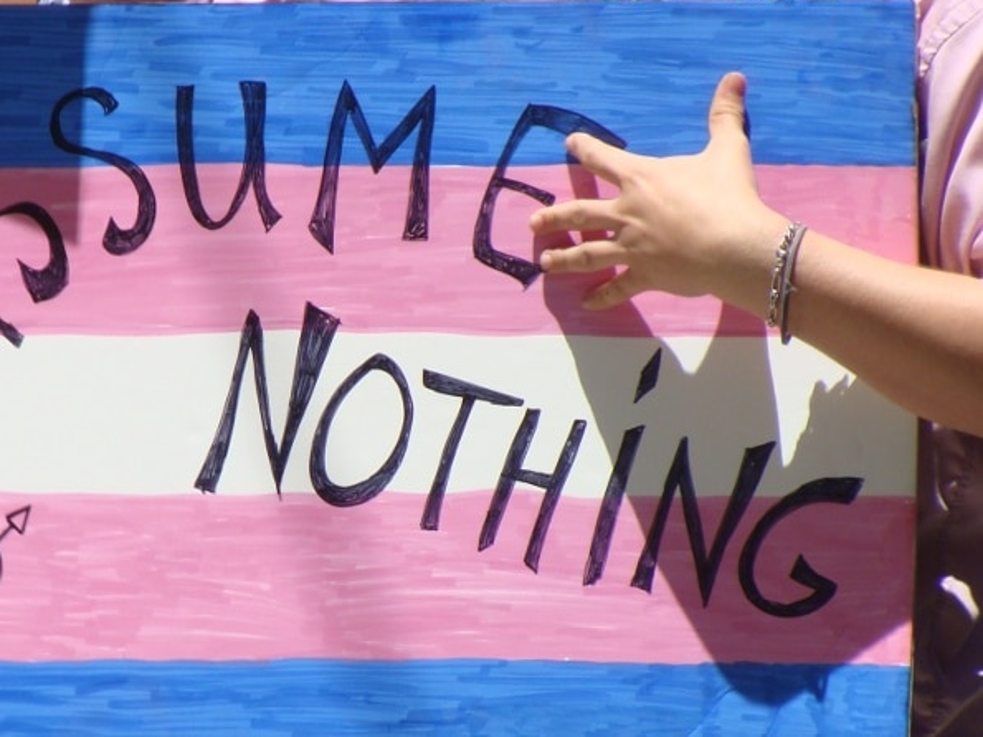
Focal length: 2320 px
Euclidean distance the beaded bracelet @ (783, 280) to pixel (352, 137) ... 0.26 m
the beaded bracelet @ (783, 280) depth ... 1.22 m
pixel (851, 494) / pixel (859, 42) distance ... 0.25 m
pixel (253, 222) depth value ... 1.32 m
